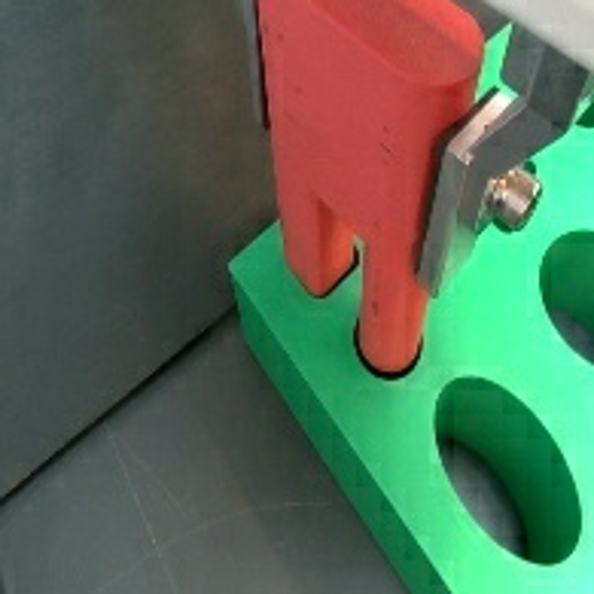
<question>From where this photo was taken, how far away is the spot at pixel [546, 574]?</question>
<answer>About 0.148 m.</answer>
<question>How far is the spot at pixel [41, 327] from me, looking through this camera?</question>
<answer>0.212 m.</answer>
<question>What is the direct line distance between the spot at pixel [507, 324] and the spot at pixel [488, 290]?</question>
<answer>Roughly 0.013 m.</answer>
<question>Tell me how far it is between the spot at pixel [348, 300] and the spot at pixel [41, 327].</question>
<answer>roughly 0.133 m</answer>
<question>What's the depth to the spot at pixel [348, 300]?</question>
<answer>Around 0.194 m.</answer>
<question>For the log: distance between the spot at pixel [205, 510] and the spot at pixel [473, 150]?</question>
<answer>It's about 0.166 m.</answer>
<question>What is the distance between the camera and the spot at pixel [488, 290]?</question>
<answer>About 0.192 m from the camera.</answer>
